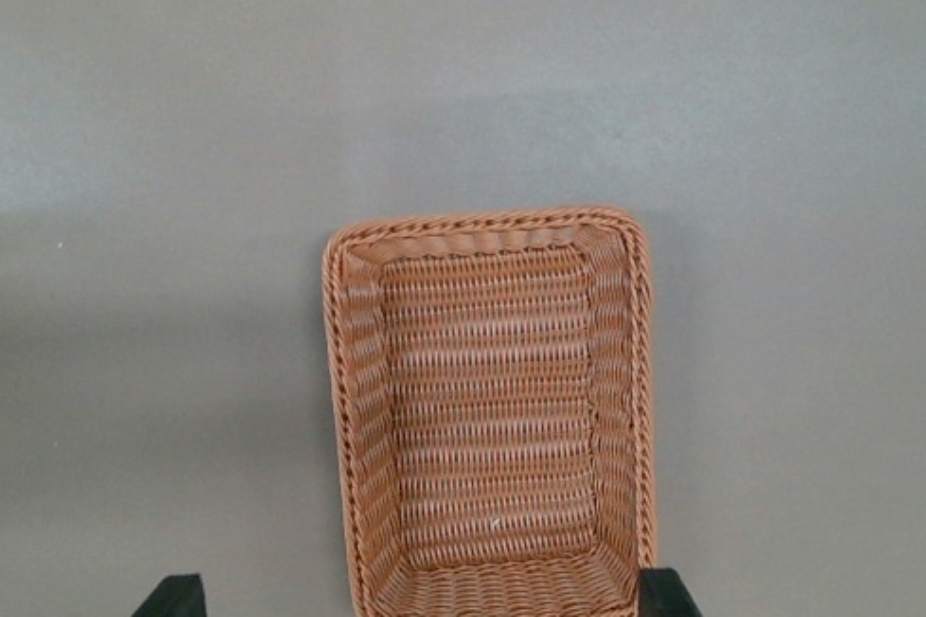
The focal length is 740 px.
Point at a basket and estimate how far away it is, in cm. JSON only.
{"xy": [491, 417], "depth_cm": 62.1}
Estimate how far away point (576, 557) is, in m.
0.638
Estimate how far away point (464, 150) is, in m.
0.586
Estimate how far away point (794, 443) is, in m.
0.620
